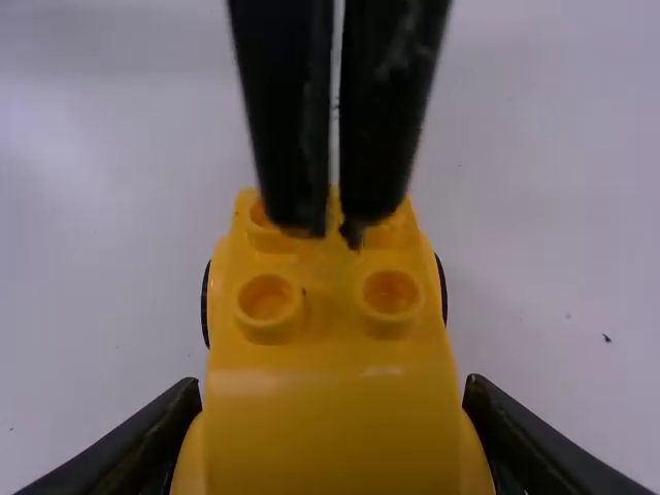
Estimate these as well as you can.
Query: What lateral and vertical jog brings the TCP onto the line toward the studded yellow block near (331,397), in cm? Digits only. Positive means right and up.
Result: (-0.1, 3.1)
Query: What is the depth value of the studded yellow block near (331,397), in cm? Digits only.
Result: 5.5
